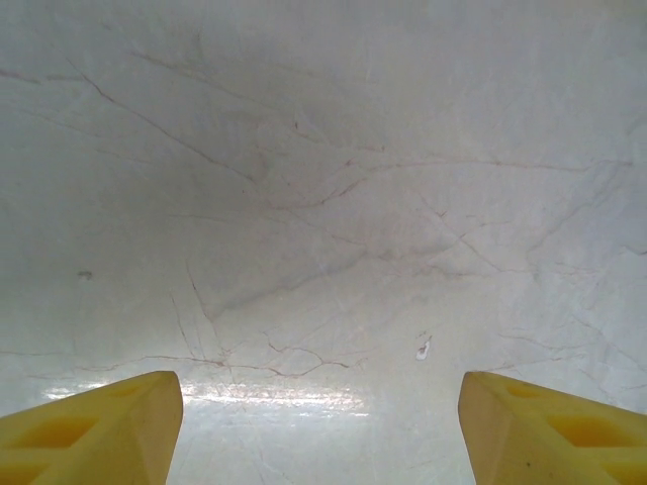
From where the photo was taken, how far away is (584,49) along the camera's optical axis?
7.72 inches

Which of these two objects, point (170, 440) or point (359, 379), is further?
point (359, 379)

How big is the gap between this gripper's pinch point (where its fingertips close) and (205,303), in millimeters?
63

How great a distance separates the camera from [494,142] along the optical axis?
18.1 cm

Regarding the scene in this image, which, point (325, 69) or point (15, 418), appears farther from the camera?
point (325, 69)

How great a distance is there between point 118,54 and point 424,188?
12.2 centimetres

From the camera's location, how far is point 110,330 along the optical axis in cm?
12.9

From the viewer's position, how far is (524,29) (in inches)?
7.12

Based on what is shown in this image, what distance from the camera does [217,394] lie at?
0.473ft

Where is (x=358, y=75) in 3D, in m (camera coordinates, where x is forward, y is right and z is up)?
(0.153, 0.016, 0.065)

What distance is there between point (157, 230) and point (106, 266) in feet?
0.063

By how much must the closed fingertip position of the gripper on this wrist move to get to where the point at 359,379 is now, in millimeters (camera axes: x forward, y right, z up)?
(73, 17, -22)

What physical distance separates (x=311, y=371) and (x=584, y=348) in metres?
0.162

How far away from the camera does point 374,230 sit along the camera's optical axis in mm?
162

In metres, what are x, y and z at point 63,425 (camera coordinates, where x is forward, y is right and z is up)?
(0.070, -0.045, -0.033)

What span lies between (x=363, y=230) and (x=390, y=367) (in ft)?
0.200

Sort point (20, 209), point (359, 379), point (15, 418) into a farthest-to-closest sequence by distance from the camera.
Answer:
1. point (359, 379)
2. point (20, 209)
3. point (15, 418)

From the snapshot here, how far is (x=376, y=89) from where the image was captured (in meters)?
0.156

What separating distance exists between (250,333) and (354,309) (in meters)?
0.043

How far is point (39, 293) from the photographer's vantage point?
0.121m

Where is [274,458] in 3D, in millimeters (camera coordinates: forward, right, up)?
(155, -17, -84)

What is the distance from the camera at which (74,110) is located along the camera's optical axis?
120 millimetres

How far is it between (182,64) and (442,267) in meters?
0.130

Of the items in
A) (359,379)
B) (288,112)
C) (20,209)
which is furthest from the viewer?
(359,379)

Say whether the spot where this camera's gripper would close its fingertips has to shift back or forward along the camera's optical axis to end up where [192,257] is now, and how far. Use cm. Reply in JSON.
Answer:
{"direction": "forward", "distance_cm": 4.4}

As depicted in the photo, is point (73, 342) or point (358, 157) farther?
point (358, 157)

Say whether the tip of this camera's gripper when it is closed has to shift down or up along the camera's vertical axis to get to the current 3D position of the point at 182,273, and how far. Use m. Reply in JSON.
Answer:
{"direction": "up", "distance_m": 0.025}
